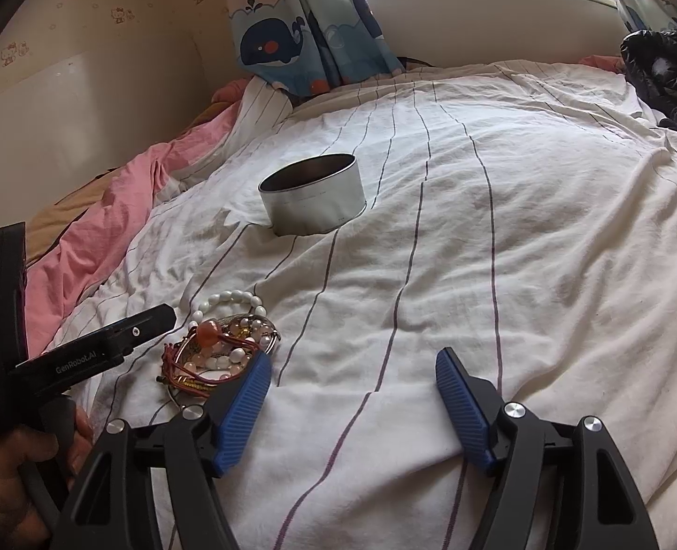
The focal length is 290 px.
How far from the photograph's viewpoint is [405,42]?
783 mm

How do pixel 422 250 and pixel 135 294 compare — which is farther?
pixel 135 294

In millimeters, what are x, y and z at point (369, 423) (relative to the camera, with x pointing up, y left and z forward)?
(-56, -11, 99)

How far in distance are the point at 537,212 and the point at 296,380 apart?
187 mm

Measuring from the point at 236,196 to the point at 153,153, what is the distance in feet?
1.333

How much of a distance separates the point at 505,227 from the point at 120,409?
276 millimetres

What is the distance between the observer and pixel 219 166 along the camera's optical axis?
2.149 feet

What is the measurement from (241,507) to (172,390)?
0.090m

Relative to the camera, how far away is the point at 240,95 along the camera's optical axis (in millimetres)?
757

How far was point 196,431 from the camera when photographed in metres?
0.066

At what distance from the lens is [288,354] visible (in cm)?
15.3

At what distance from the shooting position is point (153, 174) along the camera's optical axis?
51.8 centimetres

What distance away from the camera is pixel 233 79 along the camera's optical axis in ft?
3.320

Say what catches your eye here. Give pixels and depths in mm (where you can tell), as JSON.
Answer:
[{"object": "bead bracelet", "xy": [233, 301]}, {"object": "tin", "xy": [315, 193], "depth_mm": 234}]

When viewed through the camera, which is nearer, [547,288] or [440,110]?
[547,288]

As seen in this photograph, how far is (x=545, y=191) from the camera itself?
0.556ft

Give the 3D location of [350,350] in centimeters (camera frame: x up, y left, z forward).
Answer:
(-3.9, -0.6, 14.6)
